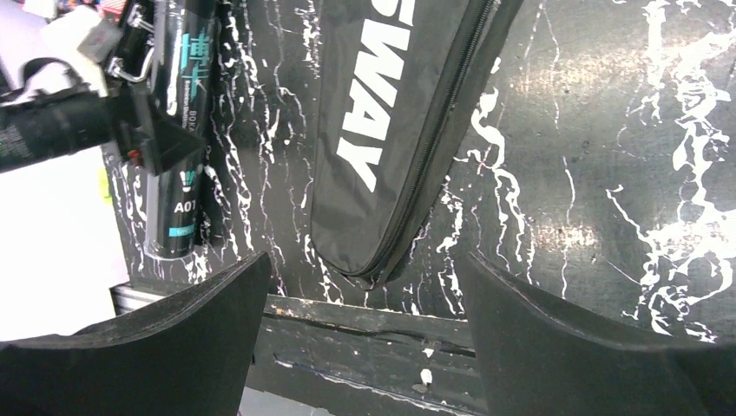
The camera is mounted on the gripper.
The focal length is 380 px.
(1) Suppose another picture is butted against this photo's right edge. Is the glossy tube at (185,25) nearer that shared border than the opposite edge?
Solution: no
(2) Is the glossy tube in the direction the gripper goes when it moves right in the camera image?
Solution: no
